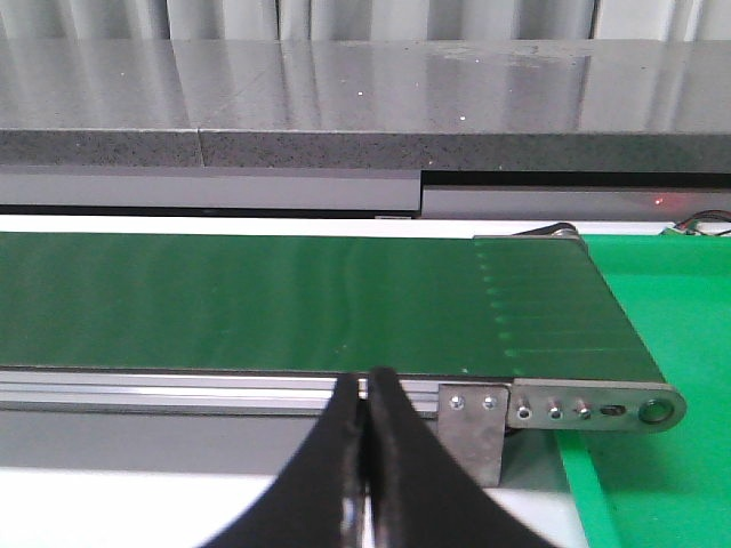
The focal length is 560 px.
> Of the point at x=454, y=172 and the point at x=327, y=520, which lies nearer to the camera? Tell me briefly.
The nearer one is the point at x=327, y=520.
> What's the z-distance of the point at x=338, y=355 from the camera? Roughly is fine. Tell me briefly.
Depth: 29 cm.
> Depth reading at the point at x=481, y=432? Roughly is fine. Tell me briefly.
Estimated at 28 cm.
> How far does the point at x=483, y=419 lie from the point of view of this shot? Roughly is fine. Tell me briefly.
The depth is 28 cm.
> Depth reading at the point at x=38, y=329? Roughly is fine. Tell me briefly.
That's 31 cm.
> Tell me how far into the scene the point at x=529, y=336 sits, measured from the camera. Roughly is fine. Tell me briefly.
The depth is 30 cm.
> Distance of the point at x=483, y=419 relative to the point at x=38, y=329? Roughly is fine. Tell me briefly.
Around 24 cm, point to point.
